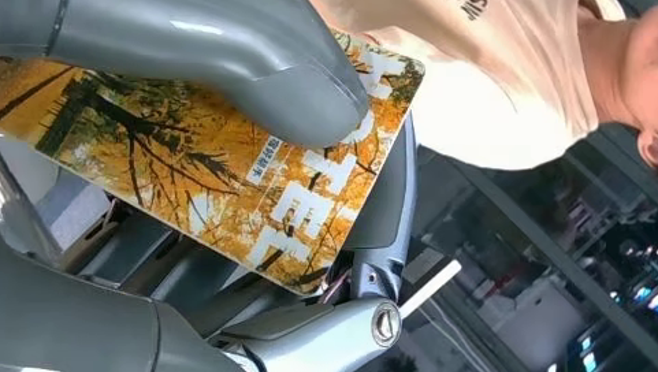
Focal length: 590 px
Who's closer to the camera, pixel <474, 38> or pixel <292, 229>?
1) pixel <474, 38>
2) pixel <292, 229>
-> 2) pixel <292, 229>
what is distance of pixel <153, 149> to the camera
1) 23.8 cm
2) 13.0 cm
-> 2) 13.0 cm
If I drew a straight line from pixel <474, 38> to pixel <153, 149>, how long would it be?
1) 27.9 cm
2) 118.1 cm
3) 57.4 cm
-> 3) 57.4 cm
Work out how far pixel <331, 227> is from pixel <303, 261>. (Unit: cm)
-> 1.0 cm
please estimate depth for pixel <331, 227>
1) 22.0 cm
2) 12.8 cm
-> 2) 12.8 cm
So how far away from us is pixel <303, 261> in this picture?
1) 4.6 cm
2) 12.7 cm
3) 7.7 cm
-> 2) 12.7 cm
